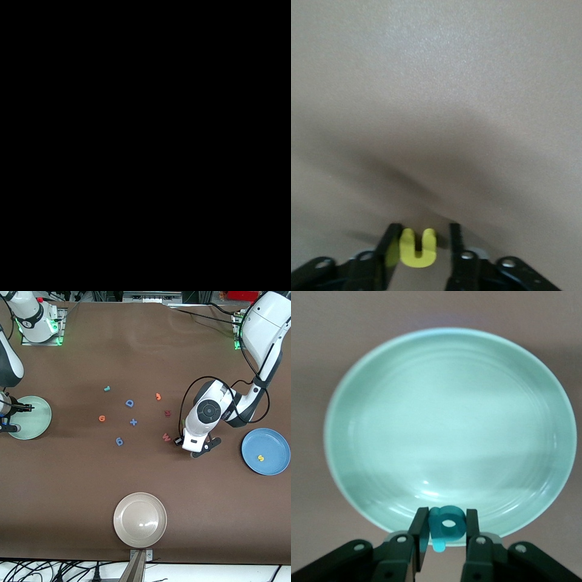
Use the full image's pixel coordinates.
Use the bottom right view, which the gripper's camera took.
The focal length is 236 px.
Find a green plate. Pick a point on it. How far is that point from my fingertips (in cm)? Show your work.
Where the fingertips would meet: pixel (448, 522), depth ≈ 16.4 cm
Green plate: pixel (449, 411), depth ≈ 19.4 cm
Ahead = object depth − fingertip depth = 19.4 − 16.4 = 3.0 cm
Right of the fingertips ≈ -0.1 cm
Down from the fingertips ≈ -8.1 cm
Distance = √(ahead² + right² + down²) = √(3.0² + (-0.1)² + (-8.1)²) = 8.6 cm
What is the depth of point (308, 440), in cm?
20.8
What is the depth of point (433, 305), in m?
0.16
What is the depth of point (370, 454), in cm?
20.7
